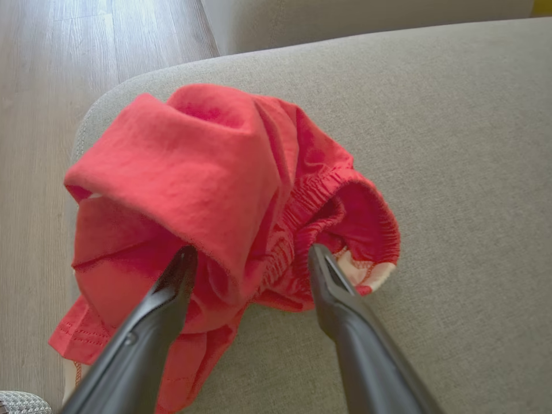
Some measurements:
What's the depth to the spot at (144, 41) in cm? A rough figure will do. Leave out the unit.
81
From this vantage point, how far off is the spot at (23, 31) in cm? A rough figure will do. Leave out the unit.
78
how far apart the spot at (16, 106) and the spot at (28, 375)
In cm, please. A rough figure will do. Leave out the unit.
63
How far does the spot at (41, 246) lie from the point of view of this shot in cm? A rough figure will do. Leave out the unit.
51
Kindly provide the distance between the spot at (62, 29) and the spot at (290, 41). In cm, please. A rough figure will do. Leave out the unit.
84
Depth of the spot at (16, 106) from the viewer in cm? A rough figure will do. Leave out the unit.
65
